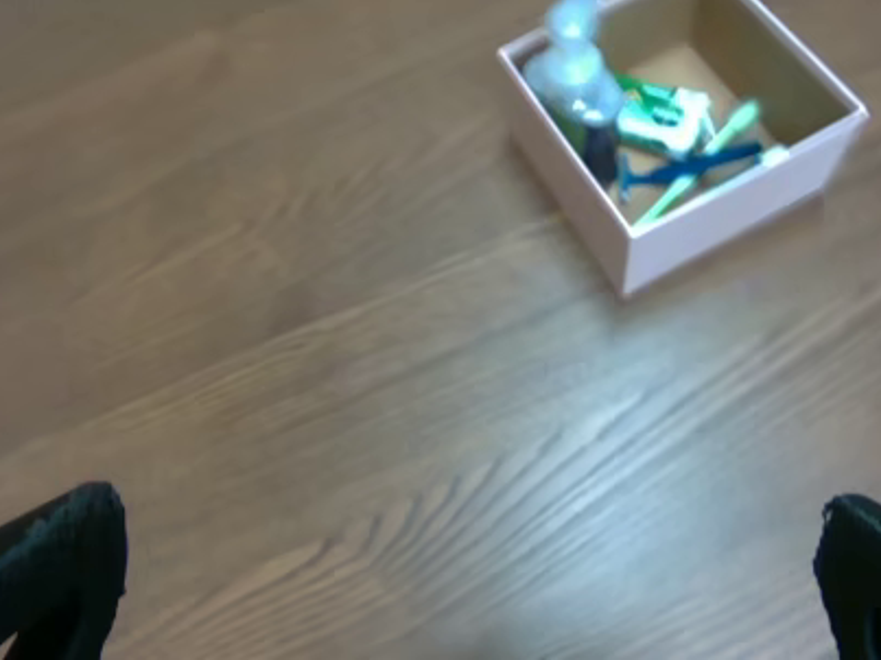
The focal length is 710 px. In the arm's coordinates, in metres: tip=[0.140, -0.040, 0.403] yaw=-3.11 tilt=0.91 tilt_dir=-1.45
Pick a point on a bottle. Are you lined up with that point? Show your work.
Bottle: pixel (571, 73)
Going straight down, the gripper lands at: (545, 592)
Gap right in the picture ~ 0.032 m
Gap up in the picture ~ 0.321 m
Picture right, in the arm's axes = (cos(yaw), sin(yaw)) = (cos(-3.11), sin(-3.11)) = (-1.000, -0.032)
Picture up, in the arm's axes = (-sin(yaw), cos(yaw)) = (0.032, -1.000)
Move = gap right * picture right + gap up * picture up = 0.032 * (-1.000, -0.032) + 0.321 * (0.032, -1.000) = (-0.022, -0.322) m
Target = tip + move = (0.140, -0.040) + (-0.022, -0.322) = (0.118, -0.362) m
Distance to move = sqrt((-0.022)**2 + (-0.322)**2) = 0.323 m
Lined up (within 0.02 m)? 0.323 >= 0.02, so no
